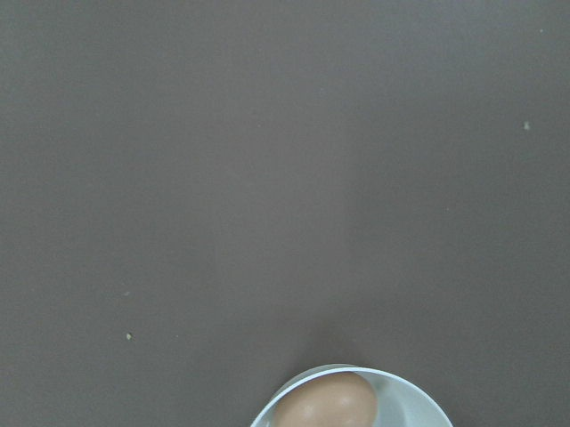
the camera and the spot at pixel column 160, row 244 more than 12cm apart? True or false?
true

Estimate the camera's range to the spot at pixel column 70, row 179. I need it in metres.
0.253m

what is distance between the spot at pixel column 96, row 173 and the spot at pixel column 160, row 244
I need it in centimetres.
5.9cm

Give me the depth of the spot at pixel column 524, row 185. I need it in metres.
0.273m

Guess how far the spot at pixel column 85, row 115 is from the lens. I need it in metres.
0.256m

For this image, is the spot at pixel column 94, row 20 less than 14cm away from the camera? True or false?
false

